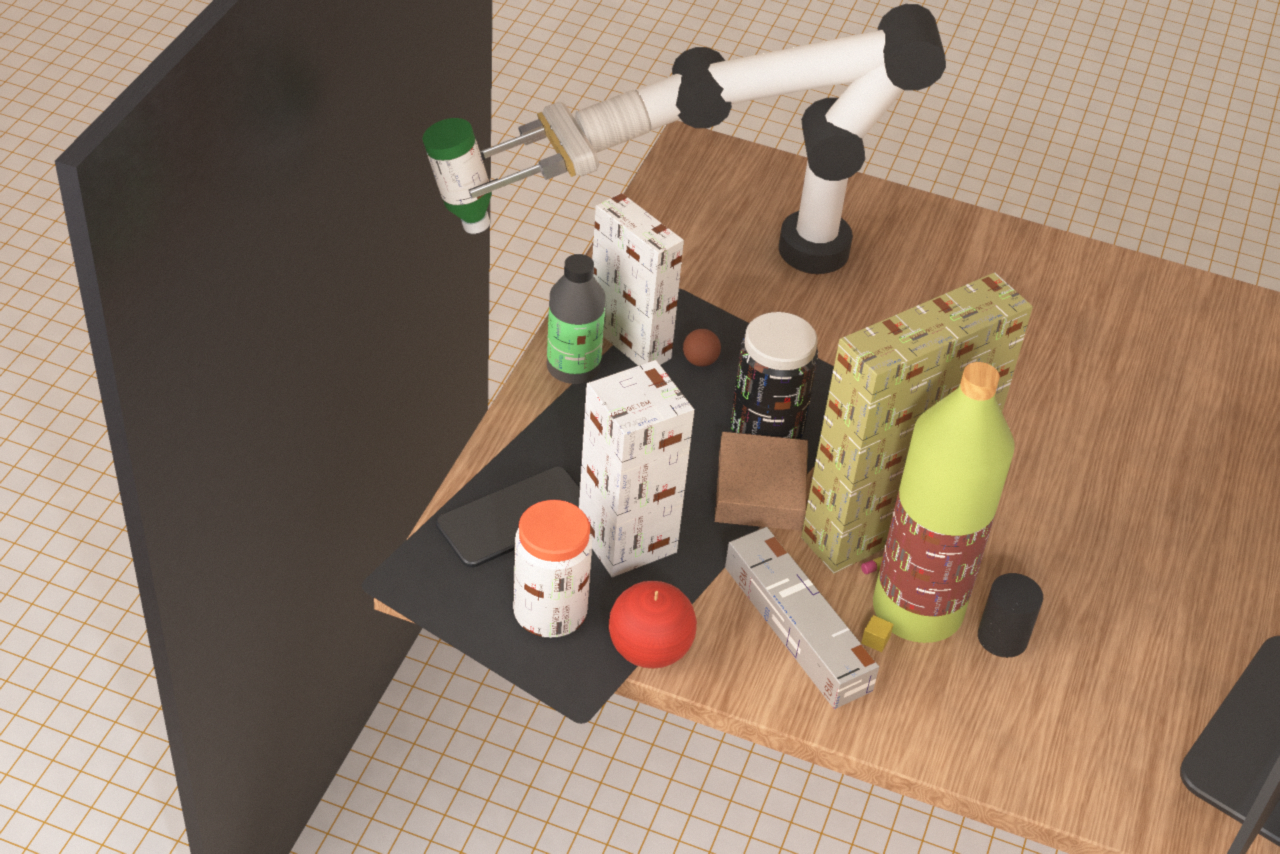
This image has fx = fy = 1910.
[request] Looking at this photo, would you say the surface at x=719, y=21 is nearer to the camera than the bottle at x=945, y=510?
a) No
b) Yes
[reply] a) No
[request] How far away does the jar at x=775, y=377 sit from the point where this was shot?
a) 12.2 ft
b) 6.1 ft
c) 3.1 ft
d) 24.1 ft
[reply] b) 6.1 ft
[request] Tell which is farther away: the cube at x=877, y=633 or the surface at x=290, y=461.
a) the surface at x=290, y=461
b) the cube at x=877, y=633
[reply] a) the surface at x=290, y=461
[request] Of the surface at x=174, y=649 and the surface at x=978, y=408, which sits deeper in the scene?
a) the surface at x=174, y=649
b) the surface at x=978, y=408
[reply] a) the surface at x=174, y=649
[request] Measure the cube at x=877, y=633 to the surface at x=174, y=649, straight line.
a) 1.4 ft
b) 4.4 ft
c) 2.5 ft
[reply] c) 2.5 ft
[request] distance the jar at x=775, y=377 and the bottle at x=945, y=510
a) 1.9 ft
b) 0.4 ft
c) 0.2 ft
d) 0.9 ft
[reply] d) 0.9 ft
[request] How far does the box at x=637, y=279 lie from the point of view of this shot?
a) 3.4 ft
b) 12.0 ft
c) 6.4 ft
[reply] c) 6.4 ft
